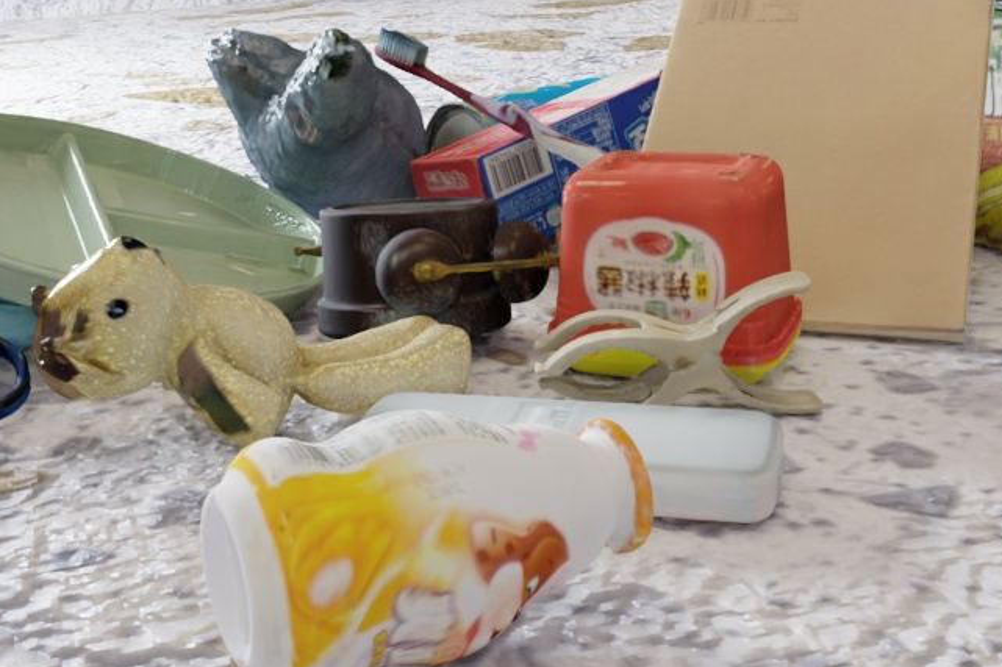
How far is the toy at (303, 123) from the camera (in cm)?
79.8
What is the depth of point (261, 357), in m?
0.475
